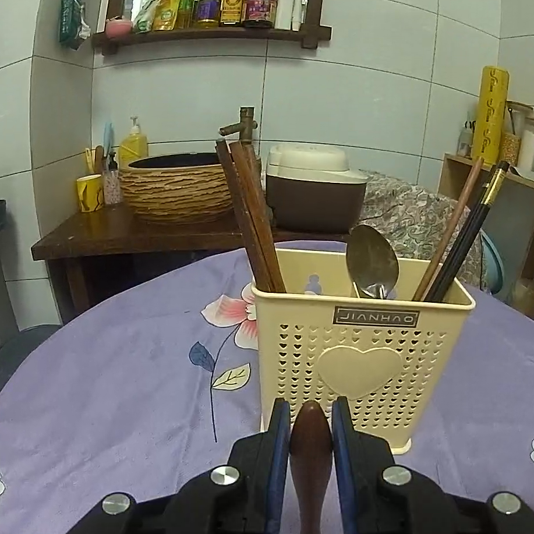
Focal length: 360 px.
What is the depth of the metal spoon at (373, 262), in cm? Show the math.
Physical size ≈ 3.9 cm
Edges: (346, 262), (398, 262)
Apparent size = 398 - 346 = 52 px
Depth = focal length · physical size / apparent size = 360 · 3.9 / 52 = 27.0 cm
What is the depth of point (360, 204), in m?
0.795
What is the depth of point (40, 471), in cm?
22.0
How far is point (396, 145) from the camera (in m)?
1.167
